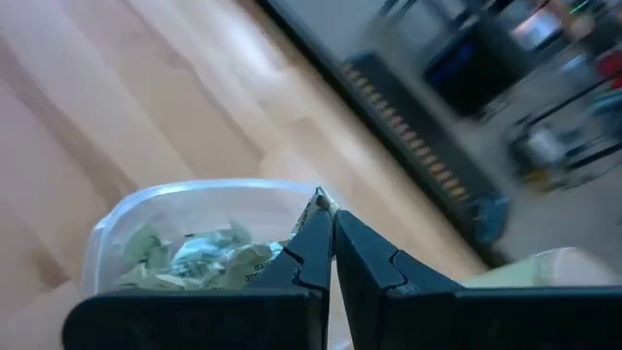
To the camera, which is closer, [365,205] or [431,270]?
[431,270]

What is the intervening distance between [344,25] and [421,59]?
0.754 meters

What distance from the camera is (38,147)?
178 millimetres

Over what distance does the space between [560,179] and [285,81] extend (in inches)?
121.01

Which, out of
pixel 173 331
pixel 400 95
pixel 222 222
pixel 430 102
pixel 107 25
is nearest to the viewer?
pixel 173 331

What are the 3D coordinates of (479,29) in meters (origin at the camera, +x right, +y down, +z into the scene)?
(1.133, -0.949, 2.078)

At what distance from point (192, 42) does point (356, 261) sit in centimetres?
26.7

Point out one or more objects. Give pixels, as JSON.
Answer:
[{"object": "small pale green wrapper", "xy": [319, 202]}]

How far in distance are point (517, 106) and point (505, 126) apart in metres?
0.402

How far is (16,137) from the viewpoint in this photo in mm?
175

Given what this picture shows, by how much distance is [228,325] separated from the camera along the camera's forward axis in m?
0.035

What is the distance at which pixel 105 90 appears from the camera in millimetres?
215

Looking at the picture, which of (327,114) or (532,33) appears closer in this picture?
(327,114)

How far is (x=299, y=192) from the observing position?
19.7 cm

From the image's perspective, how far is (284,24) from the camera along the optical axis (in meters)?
0.343

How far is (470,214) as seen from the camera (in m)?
0.329

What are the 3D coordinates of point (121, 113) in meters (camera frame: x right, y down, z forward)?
(-0.126, -0.040, 0.213)

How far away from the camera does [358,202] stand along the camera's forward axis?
0.915 feet
